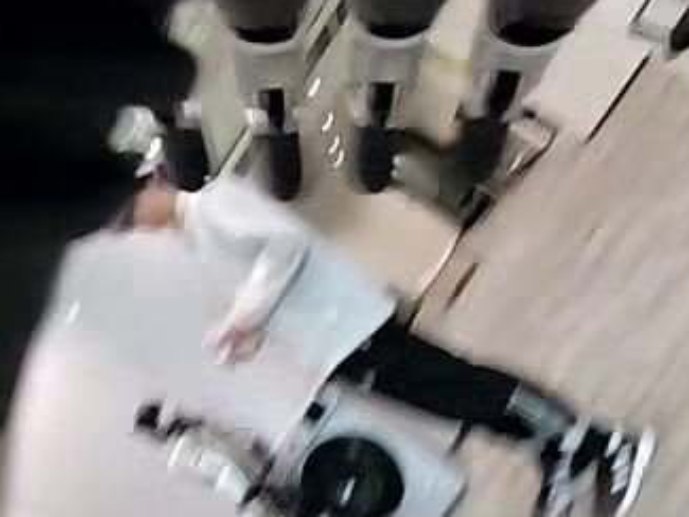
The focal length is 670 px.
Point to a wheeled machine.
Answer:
(348, 486)

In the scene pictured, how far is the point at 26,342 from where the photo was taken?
0.124m

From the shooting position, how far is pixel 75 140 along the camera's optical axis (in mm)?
105

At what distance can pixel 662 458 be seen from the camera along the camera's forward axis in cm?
111.5

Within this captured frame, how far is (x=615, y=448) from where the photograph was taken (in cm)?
113.6

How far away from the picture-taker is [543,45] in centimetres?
17.6

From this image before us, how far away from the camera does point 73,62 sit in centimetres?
9.5

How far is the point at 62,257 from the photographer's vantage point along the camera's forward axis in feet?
0.383

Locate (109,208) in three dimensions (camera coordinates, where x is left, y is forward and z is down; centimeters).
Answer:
(4.0, 11.3, -0.9)

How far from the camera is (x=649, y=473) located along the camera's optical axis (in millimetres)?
1119
